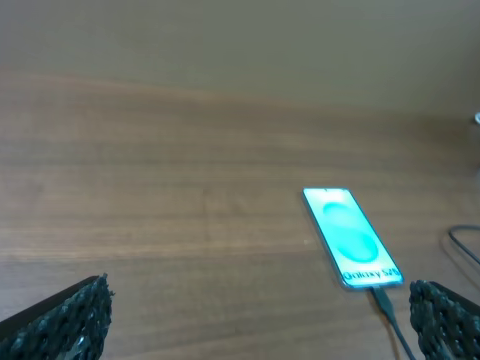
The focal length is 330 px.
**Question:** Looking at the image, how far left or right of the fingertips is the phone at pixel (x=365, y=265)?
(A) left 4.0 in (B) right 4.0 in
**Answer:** B

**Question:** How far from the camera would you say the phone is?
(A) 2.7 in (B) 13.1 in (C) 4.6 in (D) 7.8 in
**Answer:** B

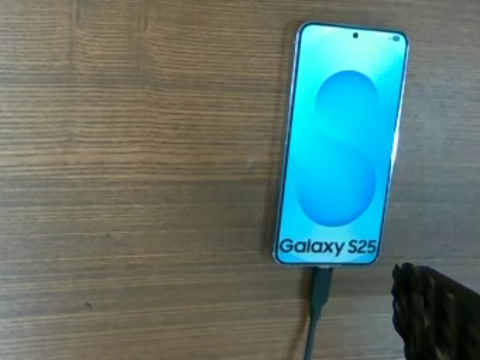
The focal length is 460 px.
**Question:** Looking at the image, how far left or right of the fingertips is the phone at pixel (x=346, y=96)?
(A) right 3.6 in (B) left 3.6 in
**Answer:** A

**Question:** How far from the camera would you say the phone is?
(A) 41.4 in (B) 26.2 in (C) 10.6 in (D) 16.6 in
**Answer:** C

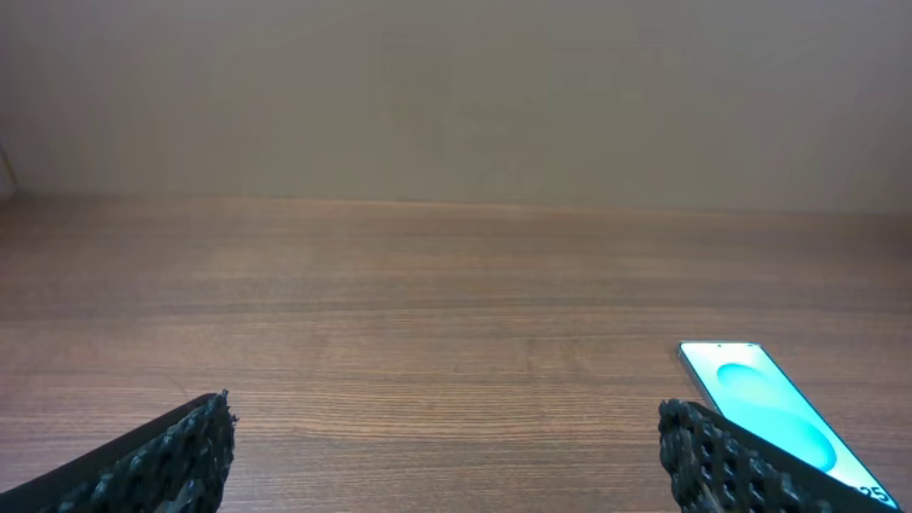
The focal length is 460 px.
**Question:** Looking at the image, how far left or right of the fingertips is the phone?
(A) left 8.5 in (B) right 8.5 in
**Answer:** B

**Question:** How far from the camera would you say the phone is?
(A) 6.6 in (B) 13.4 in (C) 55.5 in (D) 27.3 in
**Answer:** B

